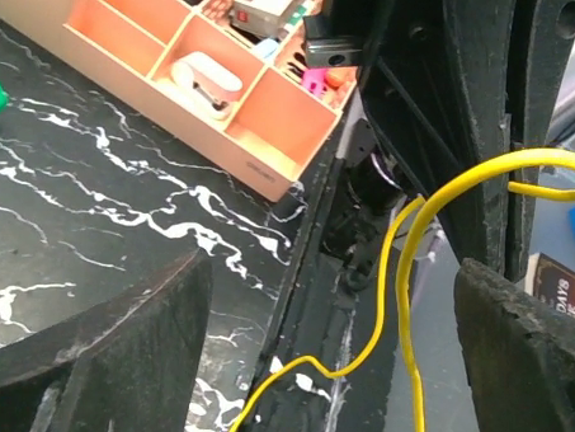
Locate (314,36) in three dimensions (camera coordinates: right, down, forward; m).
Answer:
(0.009, -0.060, 0.182)

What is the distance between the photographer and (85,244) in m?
0.449

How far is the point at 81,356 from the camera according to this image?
3.22 inches

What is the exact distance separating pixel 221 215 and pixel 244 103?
116 millimetres

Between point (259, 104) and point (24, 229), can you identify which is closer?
point (24, 229)

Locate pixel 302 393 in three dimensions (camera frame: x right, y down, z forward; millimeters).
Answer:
(14, 150, 471)

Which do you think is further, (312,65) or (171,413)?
(312,65)

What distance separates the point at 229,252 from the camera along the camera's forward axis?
502mm

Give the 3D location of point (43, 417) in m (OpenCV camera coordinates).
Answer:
(-0.029, 0.024, 0.069)

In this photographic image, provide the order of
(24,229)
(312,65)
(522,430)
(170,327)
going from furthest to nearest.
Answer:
(24,229) → (312,65) → (170,327) → (522,430)

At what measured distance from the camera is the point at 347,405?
1.582 ft

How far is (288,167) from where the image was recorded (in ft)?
1.875

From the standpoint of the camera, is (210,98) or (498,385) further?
(210,98)

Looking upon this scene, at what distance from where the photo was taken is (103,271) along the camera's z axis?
44.5 cm

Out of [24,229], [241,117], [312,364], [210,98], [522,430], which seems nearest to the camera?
[522,430]

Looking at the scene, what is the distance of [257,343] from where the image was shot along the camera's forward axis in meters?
0.473

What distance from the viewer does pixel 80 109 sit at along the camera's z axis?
50.3cm

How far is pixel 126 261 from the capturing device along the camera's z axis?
1.500ft

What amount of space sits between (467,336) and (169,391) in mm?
68

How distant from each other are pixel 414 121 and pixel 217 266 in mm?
335

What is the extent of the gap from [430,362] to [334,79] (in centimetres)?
34.1

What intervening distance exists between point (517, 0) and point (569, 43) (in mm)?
20

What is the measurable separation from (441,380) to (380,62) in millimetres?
444
